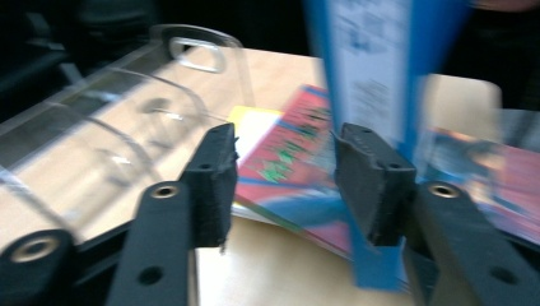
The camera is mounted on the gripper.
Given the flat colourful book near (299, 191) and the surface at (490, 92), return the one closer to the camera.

The closer one is the flat colourful book near (299, 191).

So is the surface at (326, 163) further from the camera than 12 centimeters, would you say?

yep

